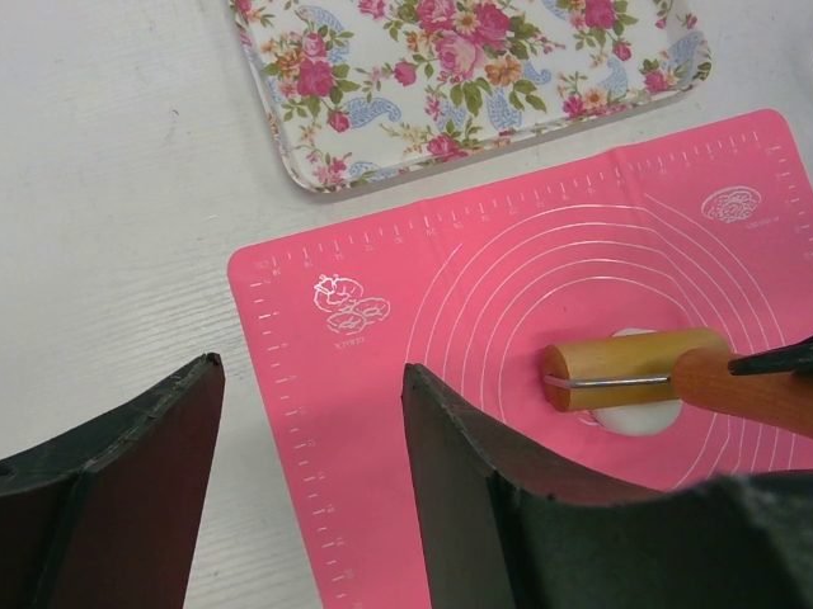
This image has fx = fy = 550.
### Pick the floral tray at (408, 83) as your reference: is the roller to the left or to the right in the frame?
right

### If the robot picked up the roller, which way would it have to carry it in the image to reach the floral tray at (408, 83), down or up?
up

